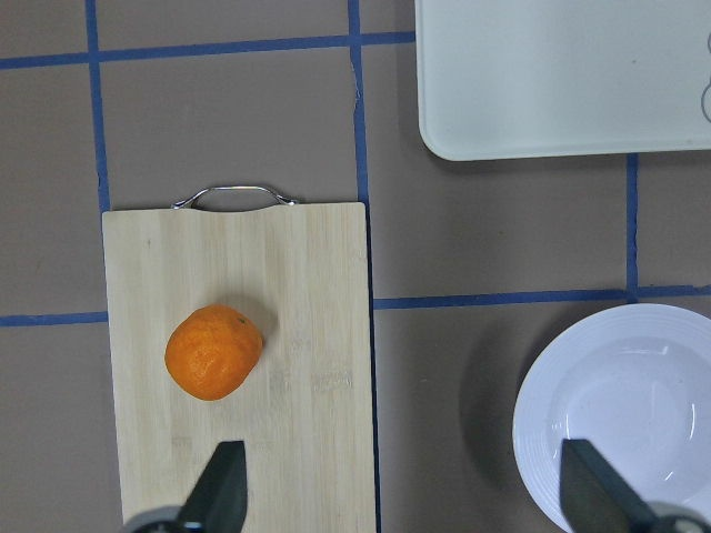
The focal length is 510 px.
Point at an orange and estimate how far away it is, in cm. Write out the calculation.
Pixel: (213, 349)
Opposite edges: (183, 389), (241, 313)
Apparent size = sqrt((241 - 183)^2 + (389 - 313)^2) = 96 px
Real size: about 7.9 cm
Depth = focal length * real size / apparent size = 510 * 7.9 / 96 = 42.0 cm
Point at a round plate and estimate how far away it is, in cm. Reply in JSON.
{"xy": [620, 382], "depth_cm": 47.1}
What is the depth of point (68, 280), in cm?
49.0
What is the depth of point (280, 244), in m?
0.471
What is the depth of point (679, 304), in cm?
47.0
